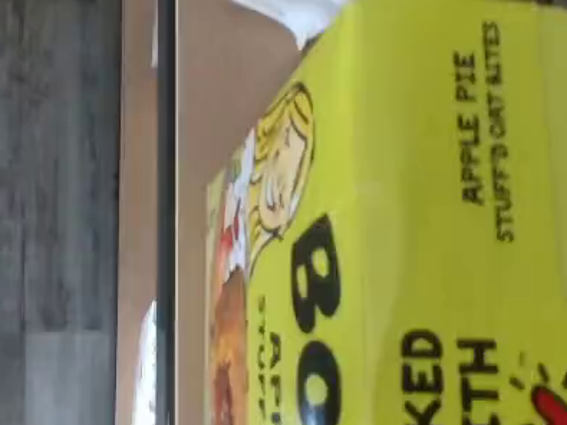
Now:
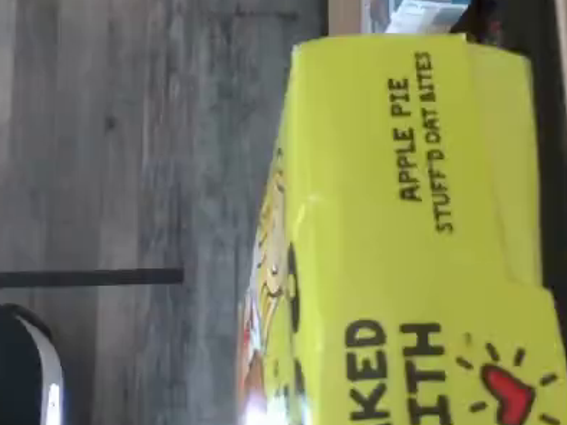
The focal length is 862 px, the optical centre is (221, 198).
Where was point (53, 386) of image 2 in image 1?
out of view
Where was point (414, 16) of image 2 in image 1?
hidden
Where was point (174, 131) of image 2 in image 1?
out of view
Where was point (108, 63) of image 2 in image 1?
out of view
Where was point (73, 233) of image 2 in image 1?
out of view
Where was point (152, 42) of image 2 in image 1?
out of view
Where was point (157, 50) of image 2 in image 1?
out of view
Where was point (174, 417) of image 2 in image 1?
out of view
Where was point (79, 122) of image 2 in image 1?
out of view
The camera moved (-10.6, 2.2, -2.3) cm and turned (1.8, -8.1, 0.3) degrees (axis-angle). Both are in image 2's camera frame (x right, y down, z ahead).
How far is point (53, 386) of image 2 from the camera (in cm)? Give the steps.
Same point in image 1: out of view, so can't triangulate
Depth by eye ≈ 72.0 cm
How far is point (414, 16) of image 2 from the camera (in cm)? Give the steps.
Same point in image 1: hidden, so can't triangulate
Depth by eye ≈ 87.7 cm
